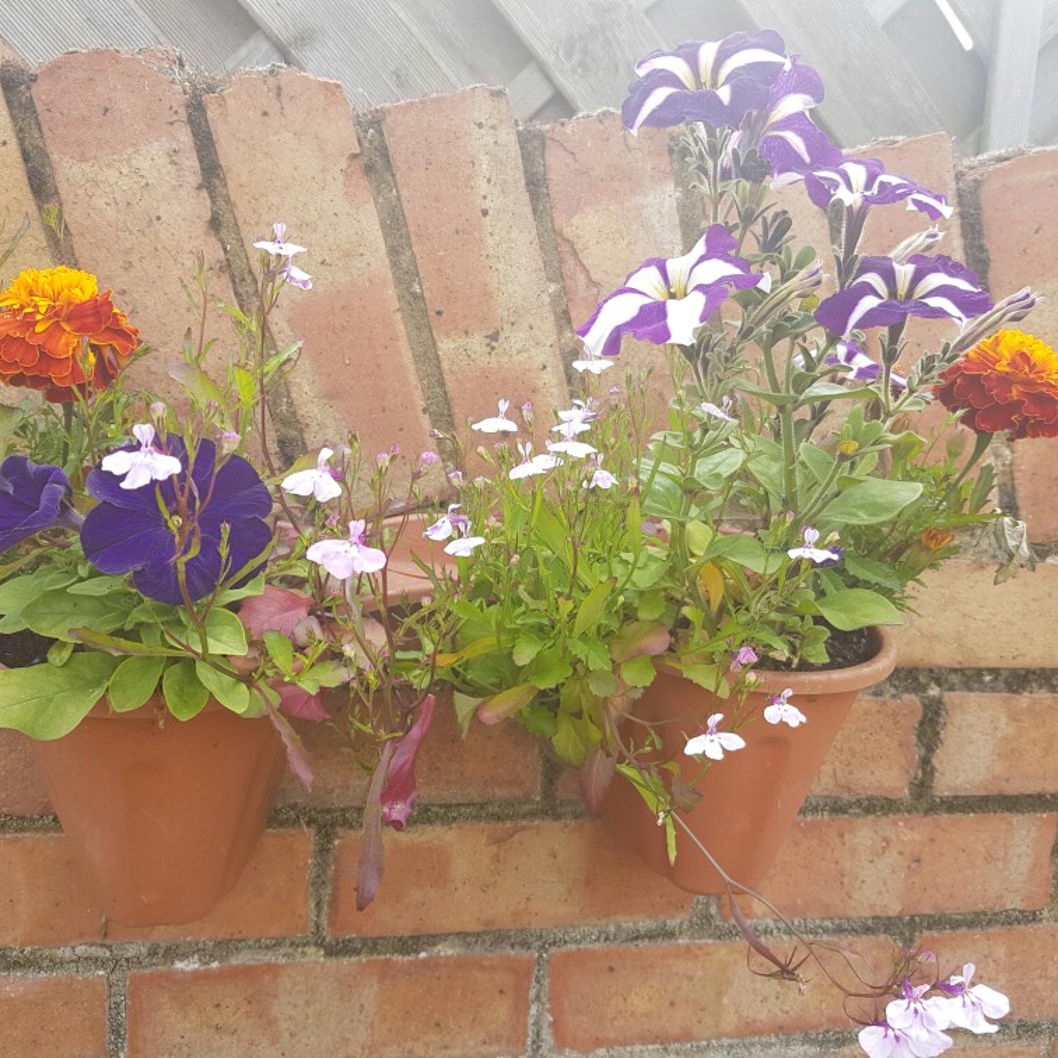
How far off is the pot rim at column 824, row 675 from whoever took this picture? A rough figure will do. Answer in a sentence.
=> From the viewpoint of this photo, the pot rim at column 824, row 675 is 66 centimeters away.
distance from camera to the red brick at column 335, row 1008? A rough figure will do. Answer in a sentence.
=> The z-distance from the camera to the red brick at column 335, row 1008 is 79 centimeters.
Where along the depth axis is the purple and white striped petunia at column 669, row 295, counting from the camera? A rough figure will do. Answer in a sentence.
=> The distance between the lens and the purple and white striped petunia at column 669, row 295 is 63 centimeters.
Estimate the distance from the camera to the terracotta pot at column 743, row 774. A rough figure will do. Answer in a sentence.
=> Relative to the camera, the terracotta pot at column 743, row 774 sits at a depth of 69 centimeters.
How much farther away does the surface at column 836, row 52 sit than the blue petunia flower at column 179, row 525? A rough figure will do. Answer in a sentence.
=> Relative to the blue petunia flower at column 179, row 525, the surface at column 836, row 52 is further back by 35 centimeters.
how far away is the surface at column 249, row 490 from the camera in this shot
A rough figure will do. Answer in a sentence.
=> From the lens, the surface at column 249, row 490 is about 62 centimeters away.
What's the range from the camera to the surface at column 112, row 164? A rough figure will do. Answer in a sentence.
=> The picture puts the surface at column 112, row 164 at a depth of 78 centimeters.
